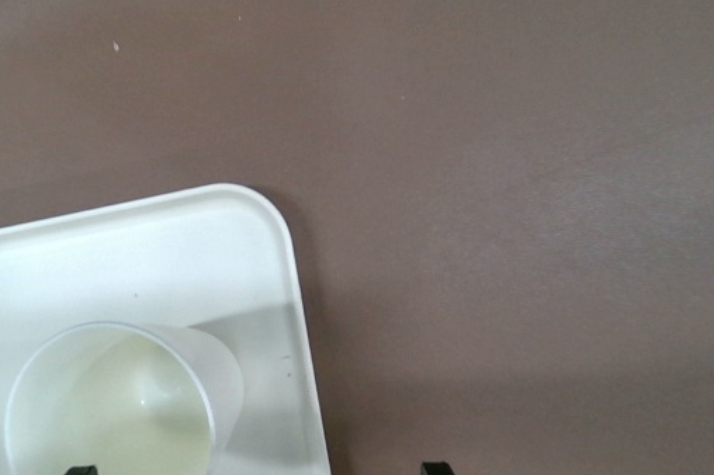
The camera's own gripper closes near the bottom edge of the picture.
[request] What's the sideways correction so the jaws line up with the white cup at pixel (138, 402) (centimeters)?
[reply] Should be 6.6 cm left.
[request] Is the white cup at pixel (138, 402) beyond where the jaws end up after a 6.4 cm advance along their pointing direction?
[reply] yes
